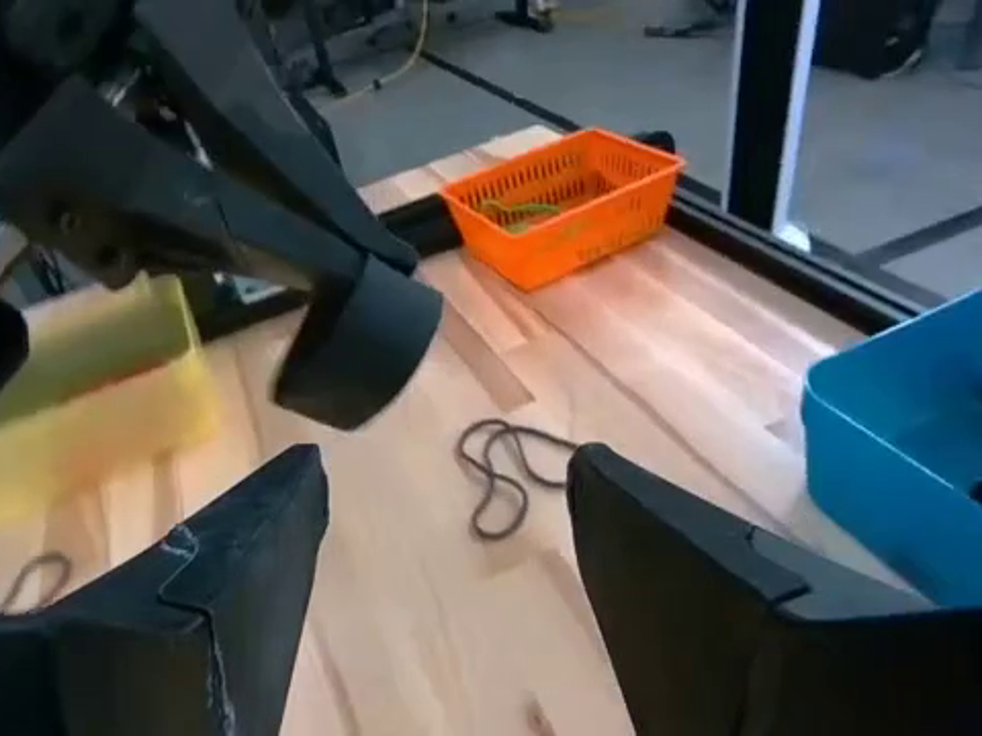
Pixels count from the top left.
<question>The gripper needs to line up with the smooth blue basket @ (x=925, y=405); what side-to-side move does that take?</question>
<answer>Right by 25.0 centimetres</answer>
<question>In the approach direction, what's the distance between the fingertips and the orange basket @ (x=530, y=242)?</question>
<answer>36.0 centimetres</answer>
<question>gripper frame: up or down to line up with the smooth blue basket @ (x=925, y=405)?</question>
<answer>Down</answer>
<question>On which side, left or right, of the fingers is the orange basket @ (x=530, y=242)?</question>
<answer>Right</answer>
